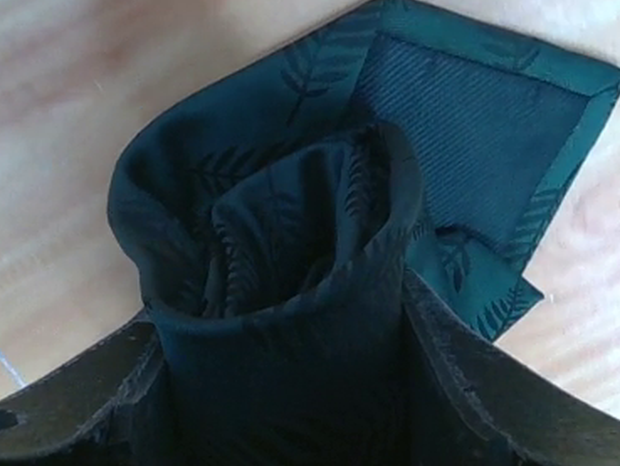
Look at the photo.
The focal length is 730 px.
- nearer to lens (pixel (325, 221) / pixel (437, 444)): Pixel (437, 444)
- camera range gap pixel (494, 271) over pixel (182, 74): 2.8 cm
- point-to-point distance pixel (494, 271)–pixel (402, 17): 6.5 cm
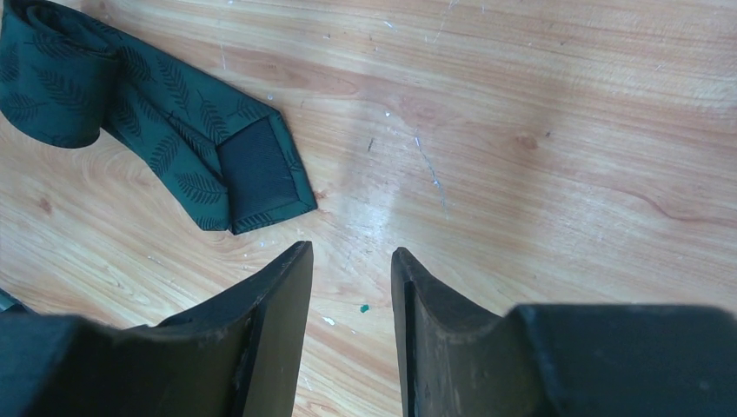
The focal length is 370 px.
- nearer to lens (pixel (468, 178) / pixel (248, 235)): Pixel (468, 178)
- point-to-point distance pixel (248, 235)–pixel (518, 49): 17.4 cm
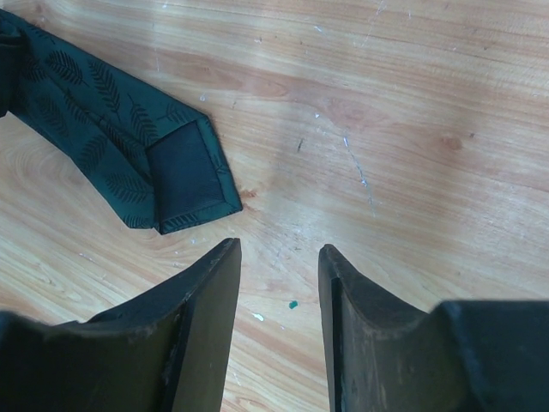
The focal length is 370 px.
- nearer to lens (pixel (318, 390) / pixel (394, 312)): Pixel (394, 312)
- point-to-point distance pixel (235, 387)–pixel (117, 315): 18.2 cm
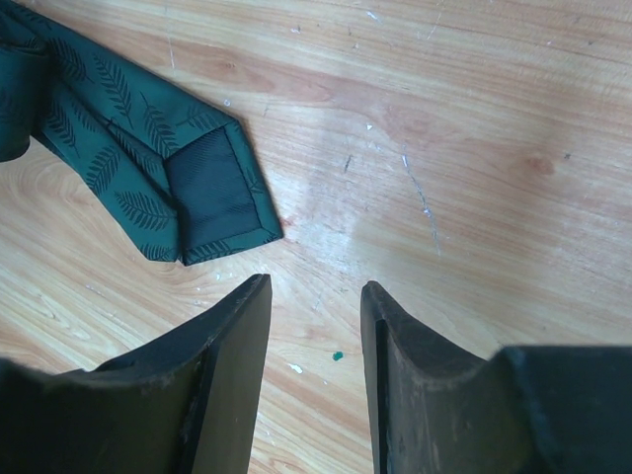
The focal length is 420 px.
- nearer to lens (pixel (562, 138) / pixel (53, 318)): Pixel (562, 138)
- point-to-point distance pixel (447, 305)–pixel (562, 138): 7.3 cm
